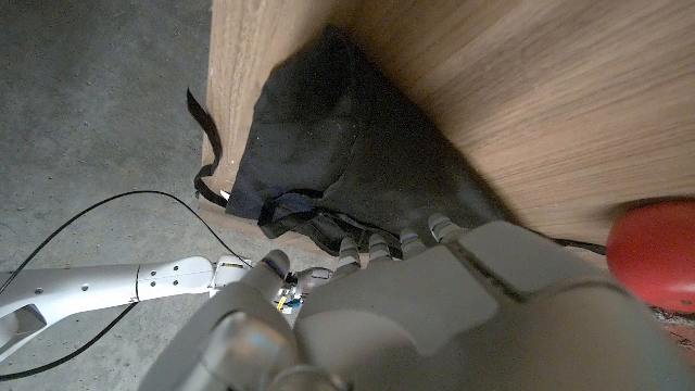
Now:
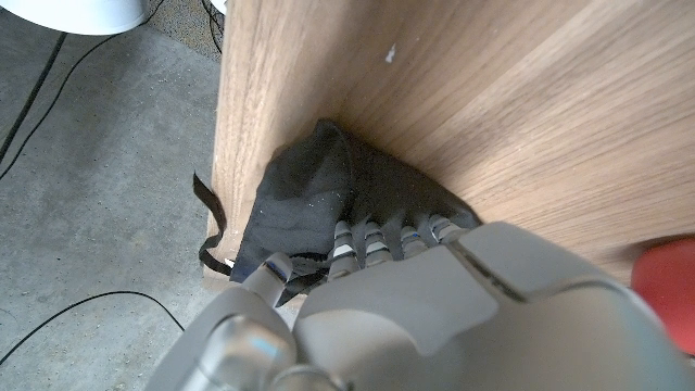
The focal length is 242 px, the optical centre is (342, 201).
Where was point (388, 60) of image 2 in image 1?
out of view
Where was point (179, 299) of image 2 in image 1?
[176, 228]
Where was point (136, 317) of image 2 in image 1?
[134, 241]
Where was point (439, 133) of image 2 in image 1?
[455, 59]
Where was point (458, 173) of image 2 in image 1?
[467, 111]
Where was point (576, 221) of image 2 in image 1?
[573, 174]
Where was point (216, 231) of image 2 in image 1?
[212, 159]
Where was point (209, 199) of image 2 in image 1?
[204, 121]
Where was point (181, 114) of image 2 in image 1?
[169, 31]
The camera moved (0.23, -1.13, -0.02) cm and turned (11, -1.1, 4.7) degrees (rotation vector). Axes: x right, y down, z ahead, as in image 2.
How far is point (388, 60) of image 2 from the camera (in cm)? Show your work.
In image 1: out of view, so can't triangulate
Estimated depth ≈ 10.2 cm
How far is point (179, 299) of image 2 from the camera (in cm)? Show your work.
In image 1: (176, 228)
Lens distortion: small, but non-square pixels can throw off triangulation
Estimated depth ≈ 75.5 cm
